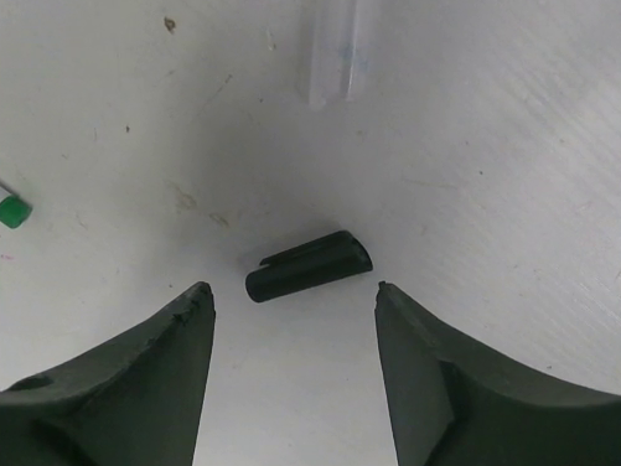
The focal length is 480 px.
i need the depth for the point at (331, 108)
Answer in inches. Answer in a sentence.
Its depth is about 5.3 inches.
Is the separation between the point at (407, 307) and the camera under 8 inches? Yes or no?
yes
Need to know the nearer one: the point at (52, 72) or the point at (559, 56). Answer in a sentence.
The closer one is the point at (559, 56).
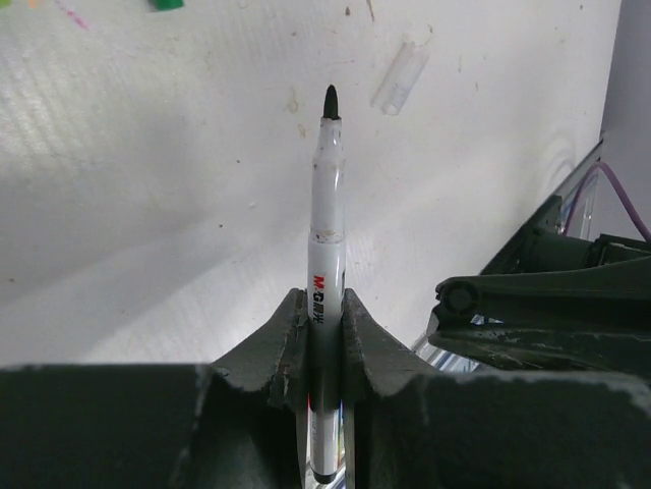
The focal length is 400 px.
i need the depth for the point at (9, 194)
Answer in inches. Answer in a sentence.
Its depth is about 4.4 inches.
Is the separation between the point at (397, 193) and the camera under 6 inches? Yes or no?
no
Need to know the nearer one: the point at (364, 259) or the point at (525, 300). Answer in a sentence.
The closer one is the point at (525, 300).
